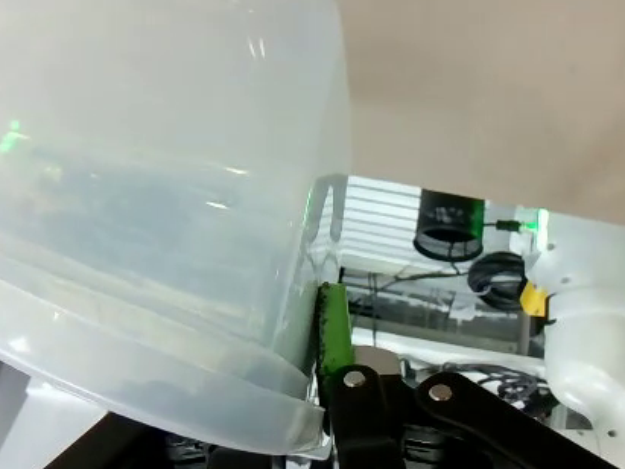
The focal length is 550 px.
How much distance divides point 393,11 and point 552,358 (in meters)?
0.400

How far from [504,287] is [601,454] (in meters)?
0.408

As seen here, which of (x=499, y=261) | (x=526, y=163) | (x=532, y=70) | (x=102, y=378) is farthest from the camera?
(x=499, y=261)

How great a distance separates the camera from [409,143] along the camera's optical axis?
394mm

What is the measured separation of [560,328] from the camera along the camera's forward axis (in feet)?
1.728

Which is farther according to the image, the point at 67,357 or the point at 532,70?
the point at 532,70

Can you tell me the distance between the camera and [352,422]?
9.7 cm

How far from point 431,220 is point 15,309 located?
1.851 ft

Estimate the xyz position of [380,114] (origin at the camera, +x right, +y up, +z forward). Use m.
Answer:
(0.048, 0.082, 0.374)

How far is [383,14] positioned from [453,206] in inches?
13.63

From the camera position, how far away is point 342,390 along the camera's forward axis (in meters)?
0.106

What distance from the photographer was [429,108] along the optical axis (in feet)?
1.175

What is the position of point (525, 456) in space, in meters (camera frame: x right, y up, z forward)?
(0.037, -0.039, 0.087)

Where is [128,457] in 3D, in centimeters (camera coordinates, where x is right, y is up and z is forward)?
(-3.3, -4.1, 9.1)

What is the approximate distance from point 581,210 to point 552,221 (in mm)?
149

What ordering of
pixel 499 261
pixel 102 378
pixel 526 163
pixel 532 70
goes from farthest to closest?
pixel 499 261 > pixel 526 163 > pixel 532 70 > pixel 102 378

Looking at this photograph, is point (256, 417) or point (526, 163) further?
point (526, 163)

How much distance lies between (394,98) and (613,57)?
14.6cm

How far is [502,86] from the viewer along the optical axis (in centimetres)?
32.5

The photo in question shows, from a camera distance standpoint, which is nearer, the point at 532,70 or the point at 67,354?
the point at 67,354

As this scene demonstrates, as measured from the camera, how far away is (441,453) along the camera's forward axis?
0.336ft

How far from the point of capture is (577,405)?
502 millimetres

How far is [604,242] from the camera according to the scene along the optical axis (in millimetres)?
527
